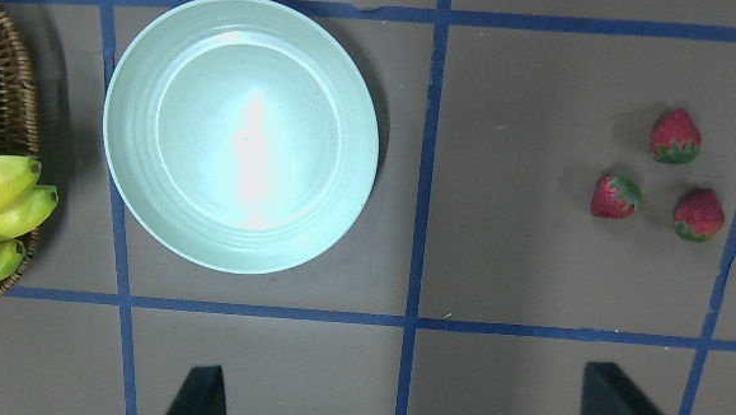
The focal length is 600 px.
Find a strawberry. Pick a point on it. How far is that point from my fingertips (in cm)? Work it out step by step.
Where the fingertips would meet: at (402, 375), depth ~ 15.9 cm
Strawberry: at (675, 138), depth ~ 40.3 cm
Ahead = object depth - fingertip depth = 40.3 - 15.9 = 24.4 cm
Right of the fingertips ~ 20.3 cm
Down from the fingertips ~ -10.2 cm
Straight-line distance = sqrt(ahead**2 + right**2 + down**2) = sqrt(24.4**2 + 20.3**2 + (-10.2)**2) = 33.3 cm
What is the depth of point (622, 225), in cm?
45.3
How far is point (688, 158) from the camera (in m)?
0.406
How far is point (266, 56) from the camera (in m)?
0.415
